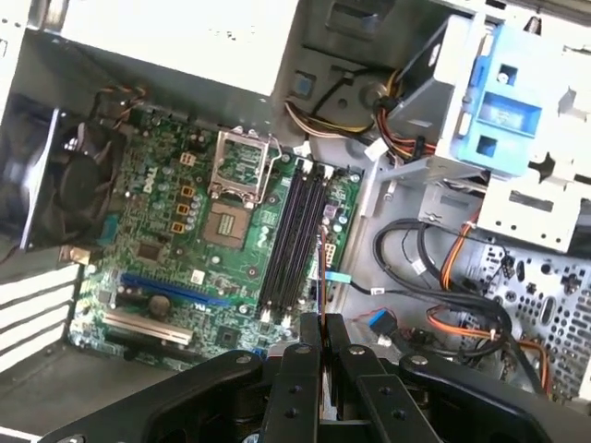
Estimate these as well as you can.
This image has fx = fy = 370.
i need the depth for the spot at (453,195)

~12.9 inches.

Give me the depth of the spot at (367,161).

~14.8 inches.

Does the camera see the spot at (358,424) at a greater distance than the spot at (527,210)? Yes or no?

No.

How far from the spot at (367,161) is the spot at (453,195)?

~3.7 inches.

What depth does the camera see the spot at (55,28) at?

~8.3 inches.

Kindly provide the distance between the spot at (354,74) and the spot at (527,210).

~8.7 inches.

